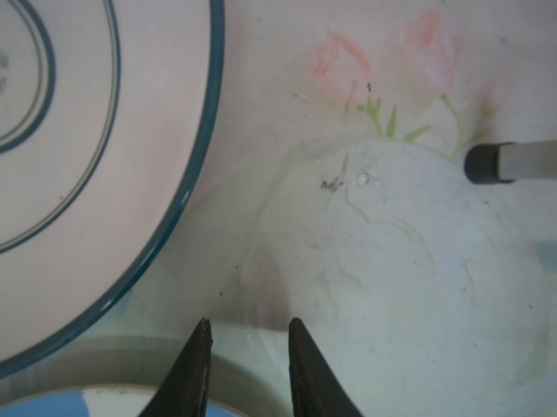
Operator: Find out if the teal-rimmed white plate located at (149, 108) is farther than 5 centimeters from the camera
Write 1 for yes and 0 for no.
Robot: 1
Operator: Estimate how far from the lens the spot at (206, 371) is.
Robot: Its depth is about 6.6 centimeters.
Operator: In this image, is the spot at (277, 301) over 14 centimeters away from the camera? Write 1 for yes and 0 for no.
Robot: 0
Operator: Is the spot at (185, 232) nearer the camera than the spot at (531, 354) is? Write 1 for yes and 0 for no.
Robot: 1
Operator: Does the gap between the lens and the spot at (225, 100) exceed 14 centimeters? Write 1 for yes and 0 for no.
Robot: 0
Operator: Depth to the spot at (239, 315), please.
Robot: Maybe 10.3 centimeters.
